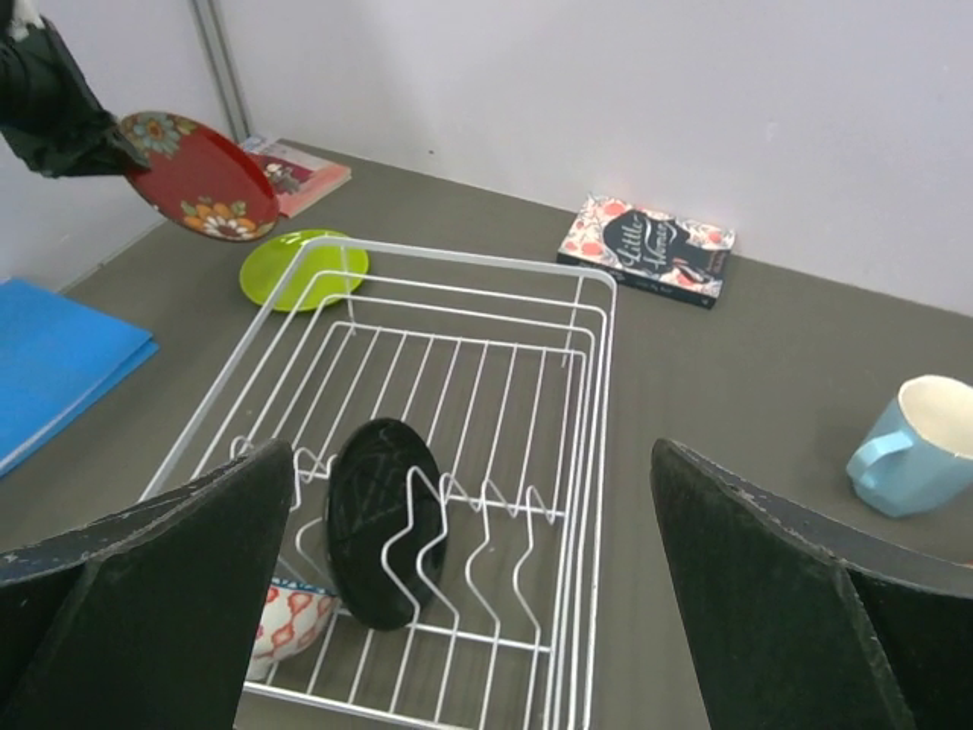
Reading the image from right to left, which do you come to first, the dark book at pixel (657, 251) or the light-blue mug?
the light-blue mug
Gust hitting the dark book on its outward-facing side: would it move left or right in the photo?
left
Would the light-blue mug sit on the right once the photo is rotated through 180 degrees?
no
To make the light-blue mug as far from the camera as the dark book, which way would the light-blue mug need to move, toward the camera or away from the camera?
away from the camera
